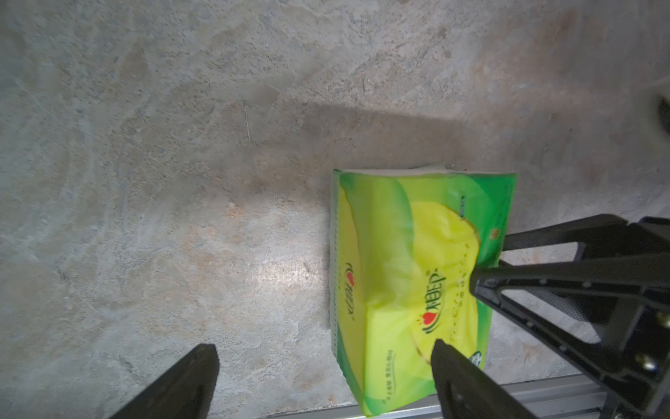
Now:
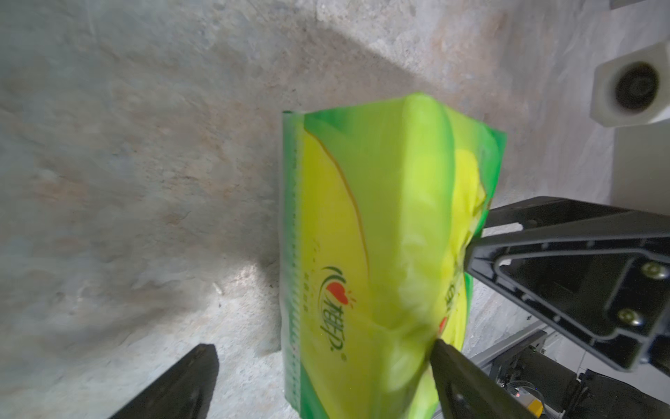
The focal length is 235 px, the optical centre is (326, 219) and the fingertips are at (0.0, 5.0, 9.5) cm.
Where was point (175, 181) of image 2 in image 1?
[283, 203]
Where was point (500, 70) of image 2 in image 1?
[570, 67]
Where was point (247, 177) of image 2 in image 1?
[321, 198]
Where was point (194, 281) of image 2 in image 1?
[292, 261]
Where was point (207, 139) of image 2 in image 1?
[298, 178]
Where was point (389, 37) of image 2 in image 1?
[426, 81]
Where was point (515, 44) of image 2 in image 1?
[594, 33]
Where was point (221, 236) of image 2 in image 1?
[307, 234]
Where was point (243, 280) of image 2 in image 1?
[320, 263]
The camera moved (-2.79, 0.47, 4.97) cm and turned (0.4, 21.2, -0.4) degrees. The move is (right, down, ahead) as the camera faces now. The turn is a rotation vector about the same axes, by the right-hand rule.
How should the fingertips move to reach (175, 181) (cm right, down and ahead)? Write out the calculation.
In image 1: (283, 203)
Lens distortion: small
Without the rotation = (283, 203) rotated by (-0.4, -21.2, 0.4) degrees = (182, 202)
Parallax in y = 202 - 181 = 21 px
Pixels from centre = 202 - 219 = -17 px
Depth = (focal length * move down - pixels from centre * move ahead) / parallax = (235 * 0.47 - (-17) * 4.97) / 21 = (110.45 - (-84.49)) / 21 = 194.94 / 21 = 9.3 cm
Right of the camera = (x - centre x) * depth / focal length = (175 - 326) * 9.3 / 235 = -6.0 cm
Down from the camera = (y - centre y) * depth / focal length = (181 - 219) * 9.3 / 235 = -1.5 cm
From the fingertips = (right, down, depth) - fingertips = (-6.0, -1.5, 9.3) - (0.0, 5.0, 9.5) = (-6.0, -6.5, -0.2) cm
Is that point where the fingertips would close? no
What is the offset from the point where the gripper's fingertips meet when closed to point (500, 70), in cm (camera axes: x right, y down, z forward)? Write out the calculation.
In image 1: (570, 67)
Lens distortion: small
Without the rotation = (570, 67) rotated by (-0.4, -21.2, 0.4) degrees = (435, 106)
Parallax in x = 435 - 500 = -65 px
Pixels from centre = 435 - 326 = 109 px
Depth = (focal length * move right - pixels from centre * move ahead) / parallax = (235 * (-2.79) - 109 * 4.97) / (-65) = (-655.65 - 541.73) / (-65) = -1197.38 / (-65) = 18.4 cm
Right of the camera ≈ 13.7 cm
Down from the camera ≈ -10.9 cm
From the fingertips = (right, down, depth) - fingertips = (13.7, -10.9, 18.4) - (0.0, 5.0, 9.5) = (13.7, -15.9, 8.9) cm
Is that point where the fingertips would close? no
